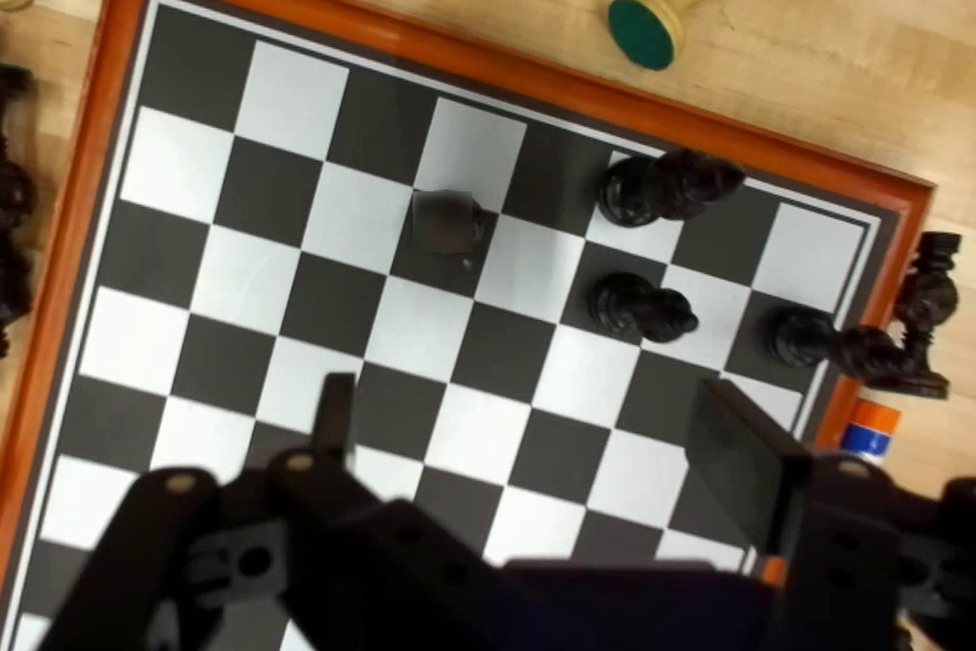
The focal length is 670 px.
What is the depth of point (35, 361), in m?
0.301
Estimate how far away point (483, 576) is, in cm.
8.3
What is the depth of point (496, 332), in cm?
30.3
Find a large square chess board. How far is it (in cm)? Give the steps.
Pixel: (258, 286)
Endpoints: (71, 322), (709, 495)
Size in the image = √((709 - 71)² + (495 - 322)²) = 661 px
Real size ≈ 30.1 cm
Depth = focal length · real size / size in the image = 670 · 30.1 / 661 = 30.5 cm
